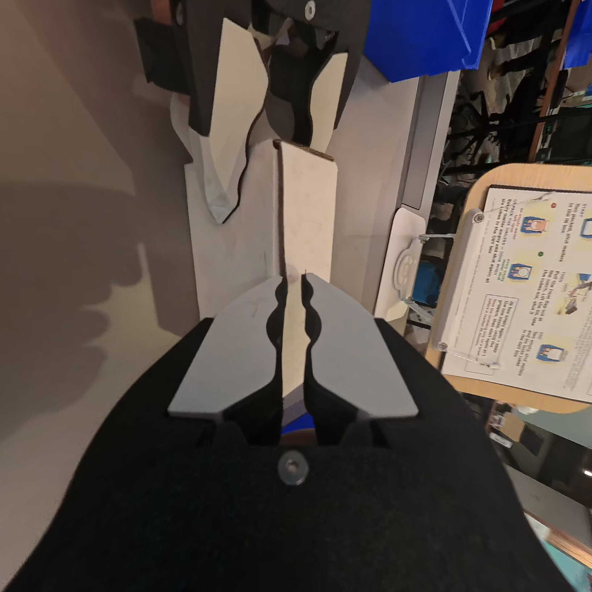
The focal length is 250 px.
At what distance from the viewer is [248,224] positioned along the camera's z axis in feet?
0.483

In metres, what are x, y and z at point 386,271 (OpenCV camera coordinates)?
(0.171, -0.046, 0.471)

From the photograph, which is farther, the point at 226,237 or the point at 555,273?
the point at 555,273

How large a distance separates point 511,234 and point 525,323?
13.2 centimetres

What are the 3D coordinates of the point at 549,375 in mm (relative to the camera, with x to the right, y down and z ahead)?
(376, 118, 368)

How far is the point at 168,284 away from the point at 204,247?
0.044 meters

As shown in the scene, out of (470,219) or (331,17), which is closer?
(331,17)

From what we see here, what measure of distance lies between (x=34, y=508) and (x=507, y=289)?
54.2 cm

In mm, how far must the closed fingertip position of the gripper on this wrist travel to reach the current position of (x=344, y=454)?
102

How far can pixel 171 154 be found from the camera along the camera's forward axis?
7.15 inches

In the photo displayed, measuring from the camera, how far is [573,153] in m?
1.890

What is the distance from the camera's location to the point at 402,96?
0.377m

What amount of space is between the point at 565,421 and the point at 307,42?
22.510ft

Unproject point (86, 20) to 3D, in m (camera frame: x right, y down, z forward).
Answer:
(-0.116, -0.153, 0.138)

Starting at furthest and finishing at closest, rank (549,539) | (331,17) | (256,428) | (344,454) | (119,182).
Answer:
(549,539), (119,182), (331,17), (256,428), (344,454)

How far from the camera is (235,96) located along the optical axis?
111mm

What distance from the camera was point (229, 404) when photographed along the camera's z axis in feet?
0.211

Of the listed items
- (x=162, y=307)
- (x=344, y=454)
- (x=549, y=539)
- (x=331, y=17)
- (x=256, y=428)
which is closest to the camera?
(x=344, y=454)

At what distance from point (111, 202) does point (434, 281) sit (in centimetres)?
220.4

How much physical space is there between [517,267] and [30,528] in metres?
0.564

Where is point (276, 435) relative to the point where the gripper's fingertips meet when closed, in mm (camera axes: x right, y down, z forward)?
(-20, 155, 114)

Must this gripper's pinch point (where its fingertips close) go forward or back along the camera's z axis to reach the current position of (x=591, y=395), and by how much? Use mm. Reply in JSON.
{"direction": "forward", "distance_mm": 218}

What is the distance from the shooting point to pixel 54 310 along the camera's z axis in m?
0.156

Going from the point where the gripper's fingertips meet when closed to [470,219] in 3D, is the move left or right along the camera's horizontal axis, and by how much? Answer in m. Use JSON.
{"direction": "right", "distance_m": 0.243}

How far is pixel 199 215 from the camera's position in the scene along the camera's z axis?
18.7 centimetres

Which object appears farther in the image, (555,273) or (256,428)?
(555,273)

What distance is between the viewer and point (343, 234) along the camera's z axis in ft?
1.158
